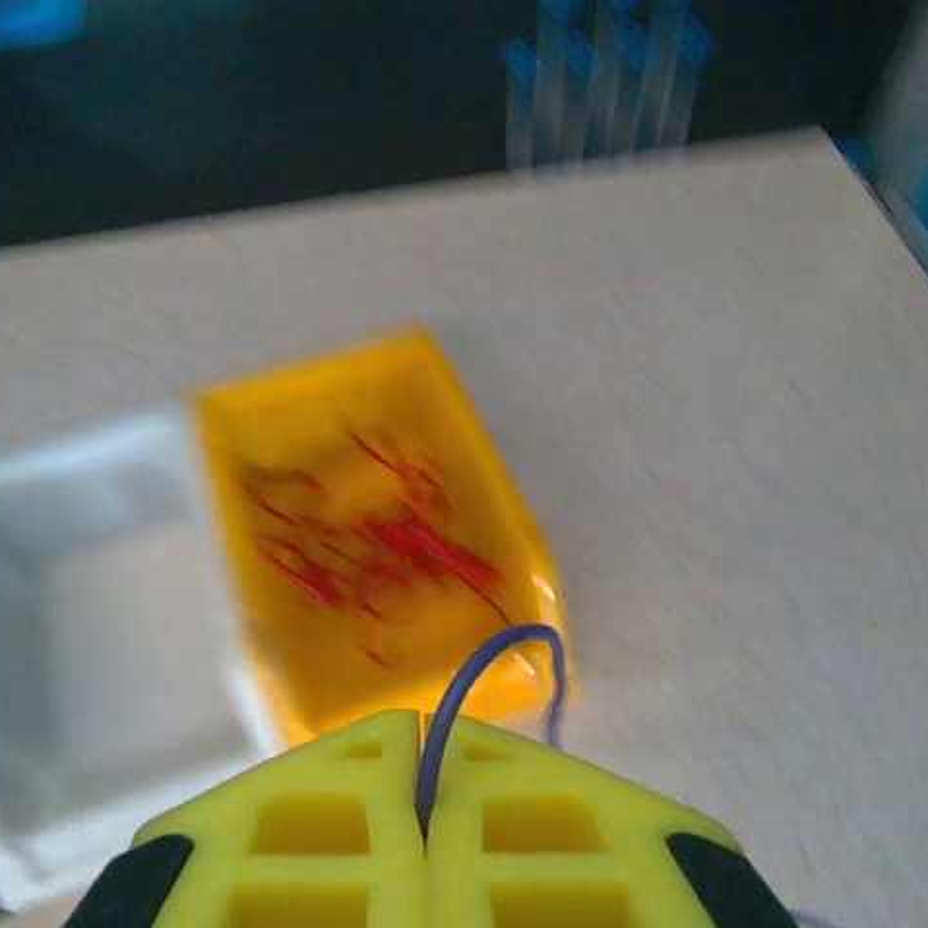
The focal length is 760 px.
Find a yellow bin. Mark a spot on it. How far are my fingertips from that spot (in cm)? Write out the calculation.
Where the fingertips would meet: pixel (426, 752), depth: about 9.3 cm
Yellow bin: pixel (324, 444), depth: about 40.4 cm
Ahead = object depth - fingertip depth = 40.4 - 9.3 = 31.1 cm
Right of the fingertips: about -5.0 cm
Down from the fingertips: about -4.9 cm
Straight-line distance = sqrt(ahead^2 + right^2 + down^2) = sqrt(31.1^2 + (-5.0)^2 + (-4.9)^2) = 31.9 cm
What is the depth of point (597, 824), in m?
0.067
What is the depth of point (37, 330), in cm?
50.1
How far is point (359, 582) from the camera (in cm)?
37.7
